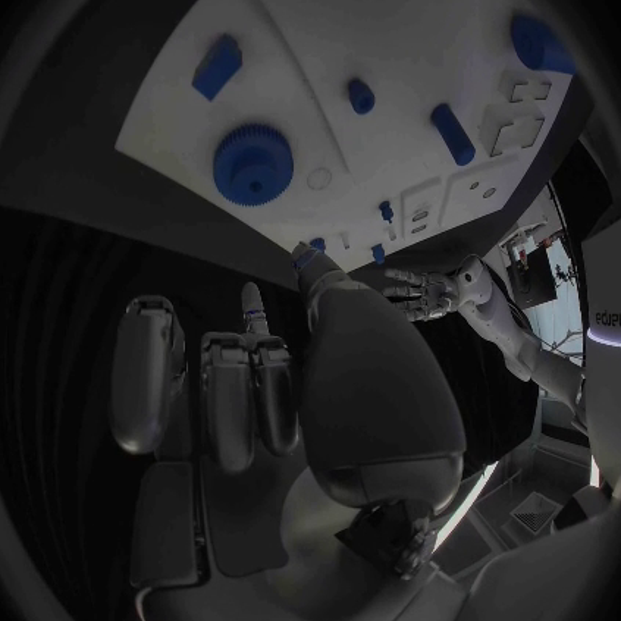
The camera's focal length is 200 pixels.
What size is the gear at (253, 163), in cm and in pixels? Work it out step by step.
Actual span ≈ 5.2 cm
Edges: (253, 124), (253, 206)
Apparent span = 206 - 124 = 82 px
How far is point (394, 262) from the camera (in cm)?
42.2
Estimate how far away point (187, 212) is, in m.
0.160
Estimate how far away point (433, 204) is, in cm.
21.5
